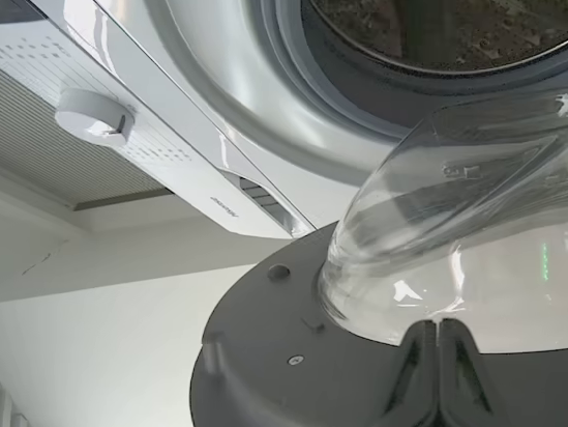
The z-distance from the camera to point (x=277, y=123) is 19.9 inches.
The scene depth at point (x=249, y=198) is 24.6 inches.
By my estimate, point (x=328, y=118) is 19.5 inches from the camera.
The range from the camera to point (x=142, y=13) is 15.3 inches.
The picture puts point (x=212, y=74) at a depth of 17.9 inches.
The camera is separated from point (x=198, y=34) by 16.4 inches.
Relative to the camera, point (x=152, y=17) sits at a depth of 15.5 inches.
The 3D distance between point (x=328, y=118) and point (x=142, y=13) comes to 6.8 inches.
